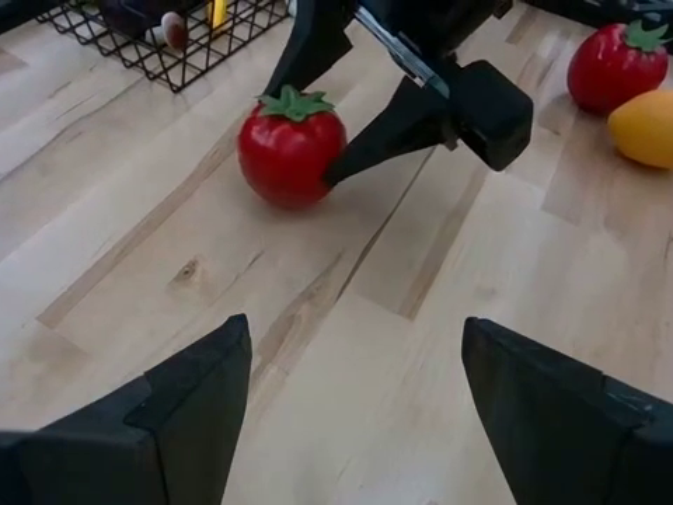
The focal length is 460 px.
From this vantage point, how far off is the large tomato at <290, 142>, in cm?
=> Close to 25.6 cm.
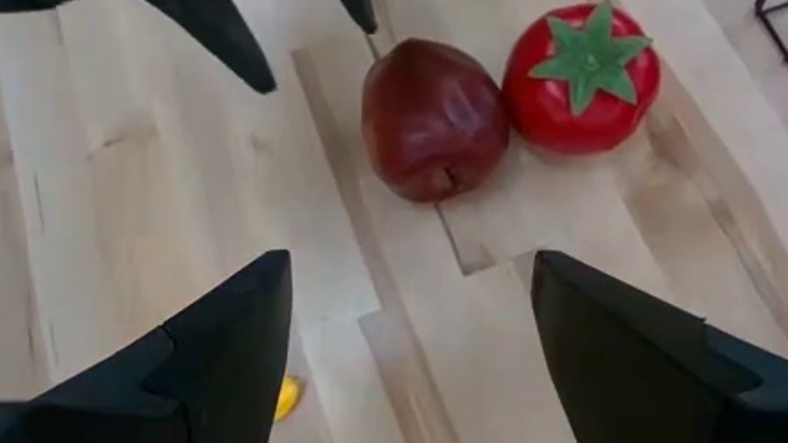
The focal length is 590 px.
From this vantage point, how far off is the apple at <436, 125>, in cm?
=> Close to 25.1 cm.
